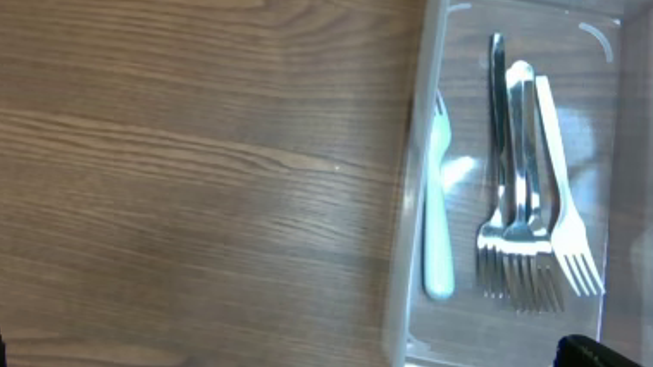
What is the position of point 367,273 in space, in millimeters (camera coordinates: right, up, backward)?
(30, -67, -428)

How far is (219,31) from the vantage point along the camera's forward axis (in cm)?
43.8

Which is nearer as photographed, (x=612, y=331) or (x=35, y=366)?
(x=35, y=366)

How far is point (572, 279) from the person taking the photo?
0.435 metres

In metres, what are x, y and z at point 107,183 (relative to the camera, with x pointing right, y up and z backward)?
(-0.167, 0.000, -0.416)

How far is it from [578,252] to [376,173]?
16.0 centimetres

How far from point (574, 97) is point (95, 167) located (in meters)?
0.380

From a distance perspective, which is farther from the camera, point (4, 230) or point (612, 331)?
point (612, 331)

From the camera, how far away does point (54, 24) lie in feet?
1.397

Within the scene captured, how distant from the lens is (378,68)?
44.6 cm

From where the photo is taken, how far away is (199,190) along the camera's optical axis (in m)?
0.422

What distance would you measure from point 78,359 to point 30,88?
0.687 feet

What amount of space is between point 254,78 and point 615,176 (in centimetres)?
29.3

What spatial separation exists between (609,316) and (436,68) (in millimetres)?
240

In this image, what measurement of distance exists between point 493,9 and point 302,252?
0.249 meters

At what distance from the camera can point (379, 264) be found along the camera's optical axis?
0.429 meters

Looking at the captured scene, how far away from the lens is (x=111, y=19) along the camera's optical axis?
16.94 inches

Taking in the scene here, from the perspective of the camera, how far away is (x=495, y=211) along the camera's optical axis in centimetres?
43.8

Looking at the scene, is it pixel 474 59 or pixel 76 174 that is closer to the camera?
pixel 76 174

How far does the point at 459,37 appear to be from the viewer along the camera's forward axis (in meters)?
0.454

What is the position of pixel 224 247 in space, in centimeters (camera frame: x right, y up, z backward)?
(-7.7, -4.8, -41.9)
